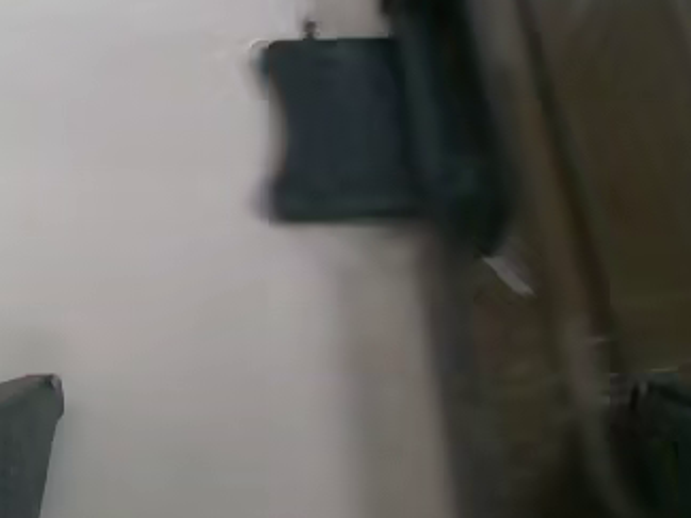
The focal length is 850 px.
When point x=325, y=15 and point x=625, y=386 are compared by distance to the camera, the closer is point x=625, y=386.
Straight-line distance, point x=325, y=15 to point x=237, y=241: 4.9cm.
The distance from the camera to point x=508, y=18 is 13.5cm.
